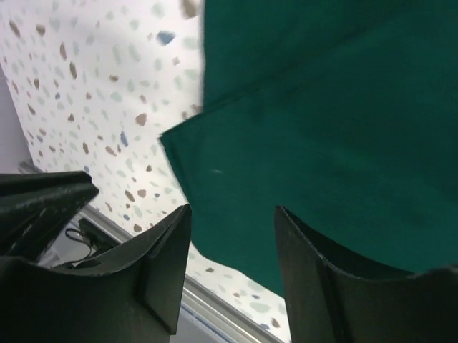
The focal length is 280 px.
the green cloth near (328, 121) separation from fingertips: 9.1 cm
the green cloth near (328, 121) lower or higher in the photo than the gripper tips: higher
